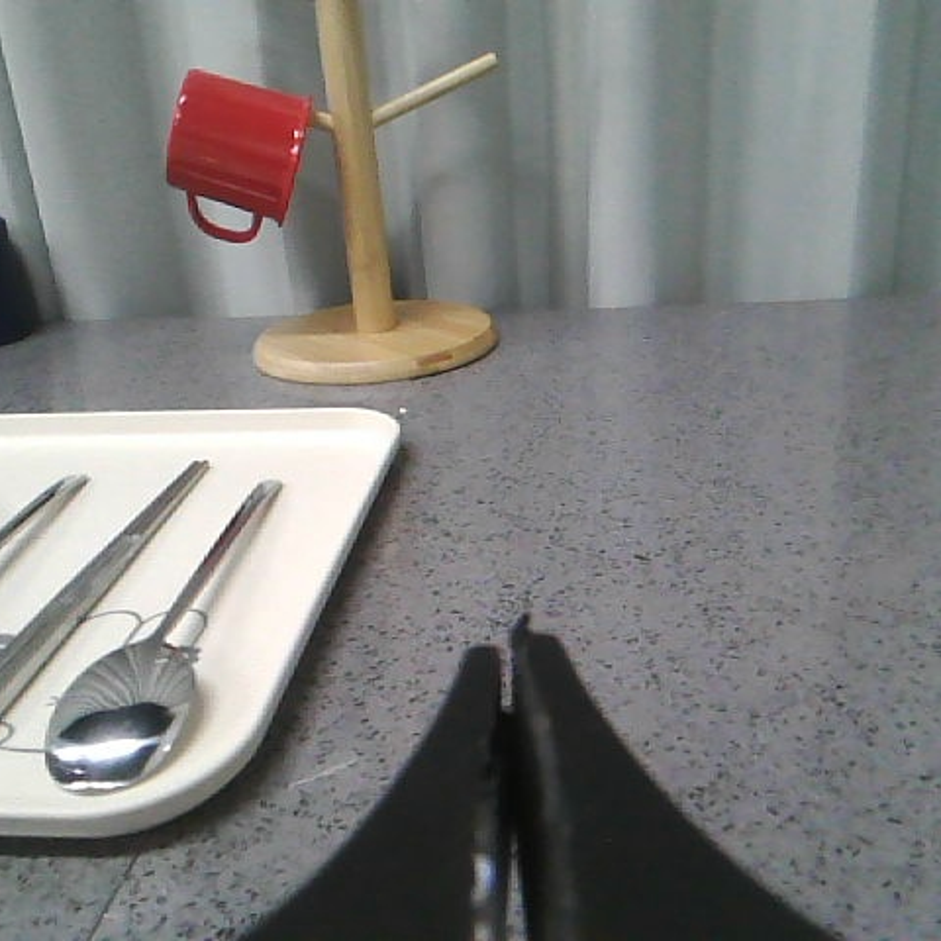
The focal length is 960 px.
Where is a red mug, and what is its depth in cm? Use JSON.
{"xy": [238, 136], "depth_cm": 50.8}
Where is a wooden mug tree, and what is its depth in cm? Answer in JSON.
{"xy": [377, 338], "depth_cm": 58.0}
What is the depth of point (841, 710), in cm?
26.2
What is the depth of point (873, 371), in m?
0.51
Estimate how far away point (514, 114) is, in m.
0.63
